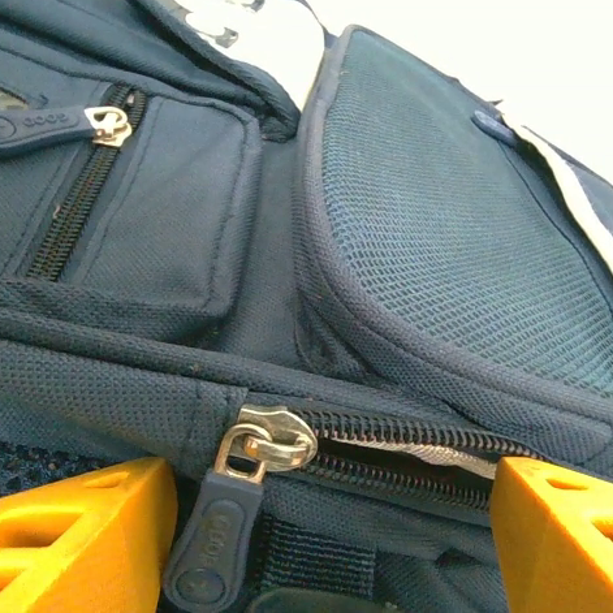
Question: To open up the sideways distance to the zip slider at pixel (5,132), should the arm shift right or left as seen by the wrist camera?
Answer: Right.

Question: Reading the camera's view from left to right, is the gripper reached before the zip slider?
Answer: No.

